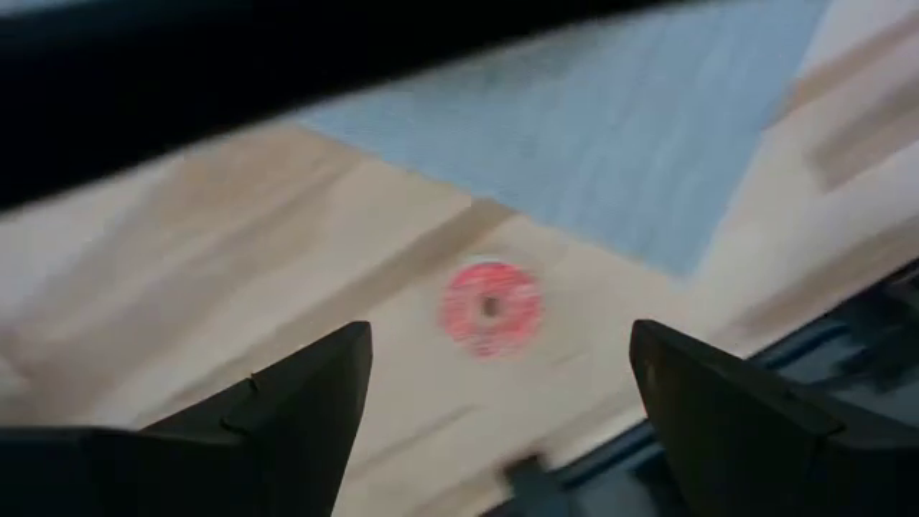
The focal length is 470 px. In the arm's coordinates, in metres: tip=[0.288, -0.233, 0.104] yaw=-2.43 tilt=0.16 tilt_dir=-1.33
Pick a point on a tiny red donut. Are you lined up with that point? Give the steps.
Tiny red donut: at (491, 305)
Going straight down, the gripper lands at: (466, 252)
Error right in the picture ≈ 0.010 m
Error up in the picture ≈ -0.022 m
Picture right, in the arm's axes = (cos(yaw), sin(yaw)) = (cos(-2.43), sin(-2.43)) = (-0.757, -0.653)
Picture up, in the arm's axes = (-sin(yaw), cos(yaw)) = (0.653, -0.757)
Move = error right * picture right + error up * picture up = 0.010 * (-0.757, -0.653) + (-0.022) * (0.653, -0.757) = (-0.022, 0.010) m
Goal = tip + move = (0.288, -0.233) + (-0.022, 0.010) = (0.266, -0.223) m
Length of the move = sqrt((-0.022)^2 + 0.010^2) = 0.024 m
Lined up (within 0.02 m)? 0.024 >= 0.02, so no
